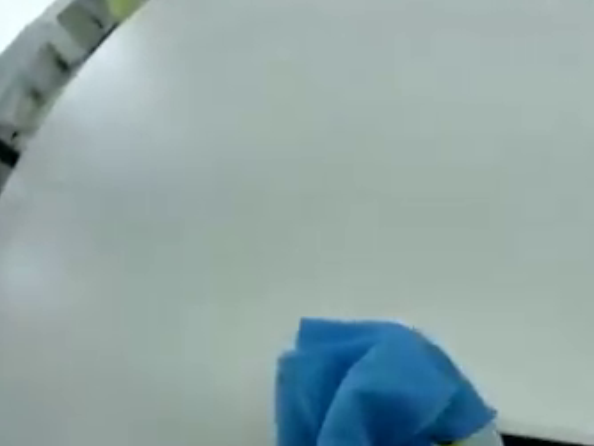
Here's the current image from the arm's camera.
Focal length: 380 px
Operator: Can you measure the surface at 194,39 to the bunched blue cleaning cloth located at 365,400? Answer in centimeters. Tell me briefly.
Robot: The distance is about 40.2 cm.
Operator: I'd like the distance from the camera to the bunched blue cleaning cloth located at 365,400. Answer in centimeters. Tell me briefly.
Robot: Around 9.2 cm.
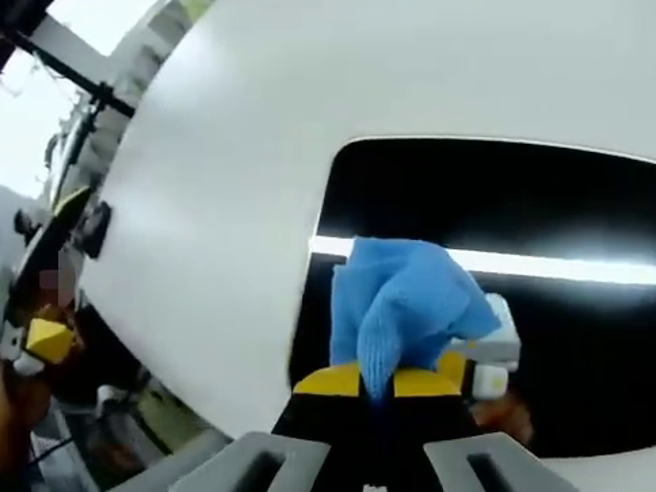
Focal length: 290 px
Operator: Can you measure the blue cleaning cloth located at 400,304 to the white table located at 251,107? Answer in centimeters. Tell me briefly.
Robot: The distance is about 22.8 cm.
Operator: I'd like the distance from the camera to the blue cleaning cloth located at 400,304. Answer in centimeters. Tell me briefly.
Robot: Around 9.8 cm.
